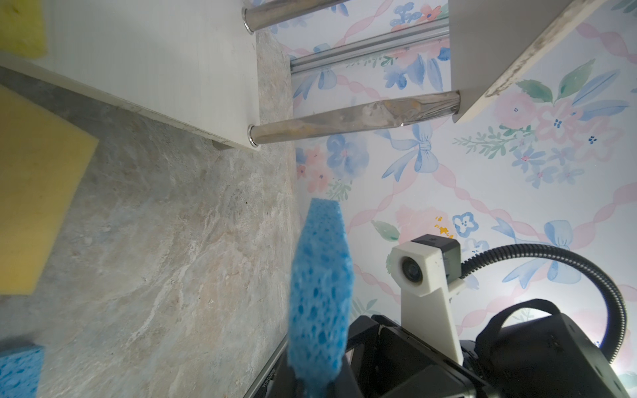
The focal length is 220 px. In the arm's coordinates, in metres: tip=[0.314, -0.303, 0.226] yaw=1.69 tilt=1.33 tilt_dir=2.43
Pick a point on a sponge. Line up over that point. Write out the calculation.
Sponge: at (310, 346)
Going straight down, the gripper lands at: (25, 307)
Offset right in the picture ≈ -0.033 m (measured parallel to the ground, though from here the point appears right of the landing spot)
Offset up in the picture ≈ 0.006 m (measured parallel to the ground, though from here the point appears below the landing spot)
Picture right, in the arm's axes = (cos(yaw), sin(yaw)) = (cos(1.69), sin(1.69)) = (-0.119, 0.993)
Picture up, in the arm's axes = (-sin(yaw), cos(yaw)) = (-0.993, -0.119)
Move = offset right × picture right + offset up × picture up = -0.033 × (-0.119, 0.993) + 0.006 × (-0.993, -0.119) = (-0.002, -0.033) m
Target = tip + move = (0.314, -0.303) + (-0.002, -0.033) = (0.312, -0.336) m
Distance to move = √((-0.002)² + (-0.033)²) = 0.033 m
Lined up before moving (within 0.02 m)? 0.033 ≥ 0.02, so no
